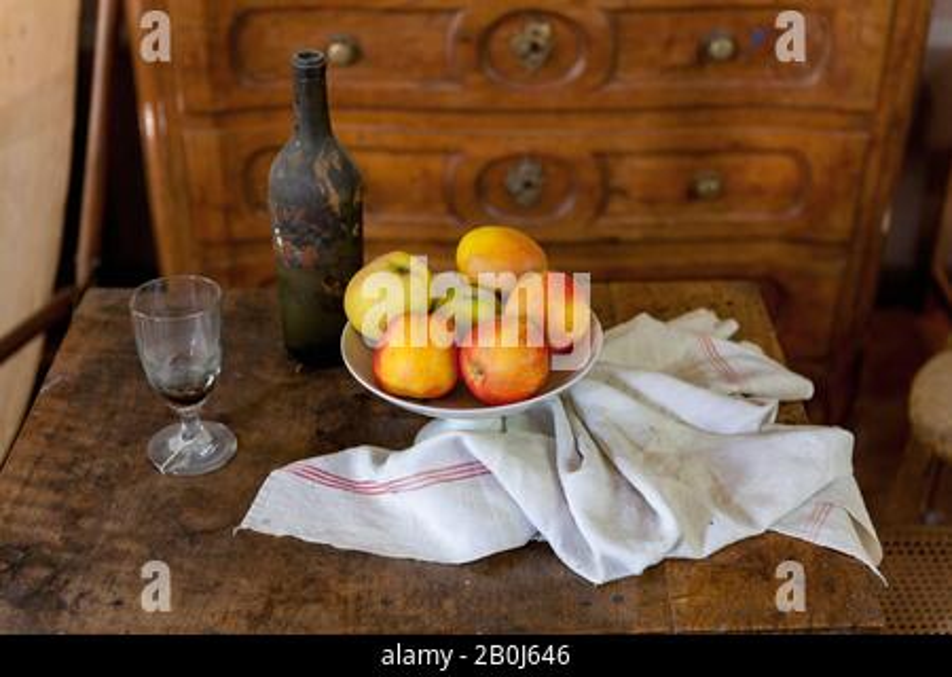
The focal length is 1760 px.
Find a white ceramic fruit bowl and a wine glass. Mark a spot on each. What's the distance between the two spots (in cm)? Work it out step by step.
White ceramic fruit bowl: at (460, 394), depth ~ 148.5 cm
Wine glass: at (182, 369), depth ~ 150.2 cm
Gap in the image plane ~ 23.7 cm
Depth gap = 150.2 - 148.5 = 1.7 cm
Total distance = sqrt(gap in the image plane**2 + depth gap**2) = sqrt(23.7**2 + 1.7**2) = 23.8 cm
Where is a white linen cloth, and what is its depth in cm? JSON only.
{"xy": [595, 470], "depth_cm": 144.9}
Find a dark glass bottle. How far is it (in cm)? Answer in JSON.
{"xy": [314, 221], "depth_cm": 155.1}
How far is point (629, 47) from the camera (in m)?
2.034
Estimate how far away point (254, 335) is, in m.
1.697
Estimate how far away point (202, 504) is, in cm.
147.1
